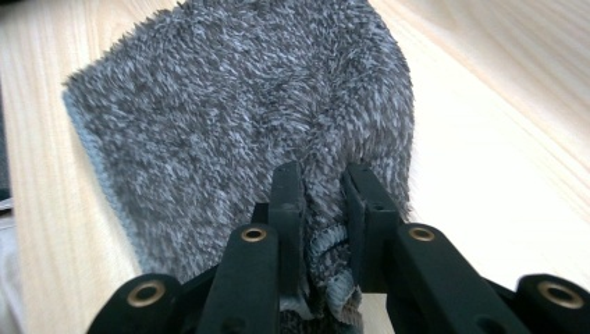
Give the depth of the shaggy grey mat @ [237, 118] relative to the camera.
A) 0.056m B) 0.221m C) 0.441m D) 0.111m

D) 0.111m

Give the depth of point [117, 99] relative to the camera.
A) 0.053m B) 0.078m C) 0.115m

C) 0.115m

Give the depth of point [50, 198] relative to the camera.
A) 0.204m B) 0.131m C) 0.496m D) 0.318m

B) 0.131m

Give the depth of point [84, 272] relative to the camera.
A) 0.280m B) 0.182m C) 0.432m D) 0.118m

D) 0.118m

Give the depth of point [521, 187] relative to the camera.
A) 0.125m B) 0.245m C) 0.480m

A) 0.125m

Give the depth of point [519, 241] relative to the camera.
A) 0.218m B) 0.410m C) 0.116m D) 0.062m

C) 0.116m

